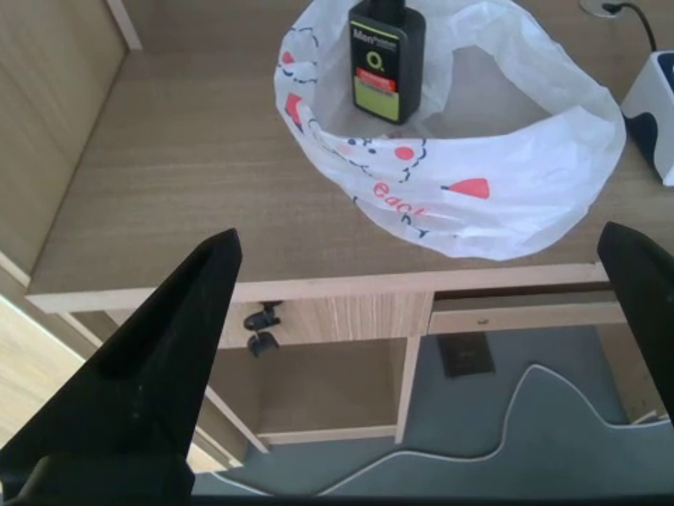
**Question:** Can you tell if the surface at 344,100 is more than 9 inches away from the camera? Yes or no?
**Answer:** Yes.

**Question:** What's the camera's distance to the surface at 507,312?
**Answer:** Maybe 18.0 inches.

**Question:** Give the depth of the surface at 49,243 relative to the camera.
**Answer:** The camera is 15.7 inches from the surface at 49,243.

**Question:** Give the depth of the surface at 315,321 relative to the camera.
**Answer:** I'd say 17.6 inches.

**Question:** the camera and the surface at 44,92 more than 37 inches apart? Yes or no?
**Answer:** No.

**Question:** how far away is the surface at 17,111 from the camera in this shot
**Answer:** I'd say 15.0 inches.

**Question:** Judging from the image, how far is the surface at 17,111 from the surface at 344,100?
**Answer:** They're about 10.6 inches apart.

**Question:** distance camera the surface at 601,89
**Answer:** Around 15.5 inches.

